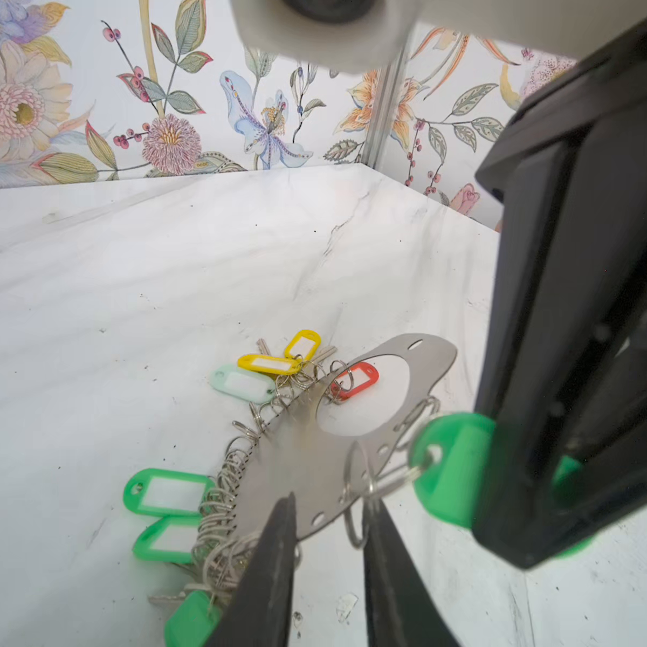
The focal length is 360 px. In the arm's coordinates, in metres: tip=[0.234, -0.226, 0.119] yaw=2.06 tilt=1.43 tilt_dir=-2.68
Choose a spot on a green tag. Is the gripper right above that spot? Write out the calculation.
Green tag: at (448, 483)
Spot straight below the gripper: below the image
Offset right in the image ≈ 0.020 m
Offset up in the image ≈ -0.006 m (as if seen from straight overhead; perspective puts the point's pixel above the landing spot)
Image right, in the arm's axes = (cos(yaw), sin(yaw)) = (cos(2.06), sin(2.06)) = (-0.470, 0.883)
Image up, in the arm's axes = (-sin(yaw), cos(yaw)) = (-0.883, -0.470)
Move = offset right × image right + offset up × image up = 0.020 × (-0.470, 0.883) + (-0.006) × (-0.883, -0.470) = (-0.004, 0.020) m
Goal = tip + move = (0.234, -0.226) + (-0.004, 0.020) = (0.230, -0.206) m
Length of the move = √((-0.004)² + 0.020²) = 0.02040 m
Lined up (within 0.02 m)? 0.02040 ≥ 0.02, so no
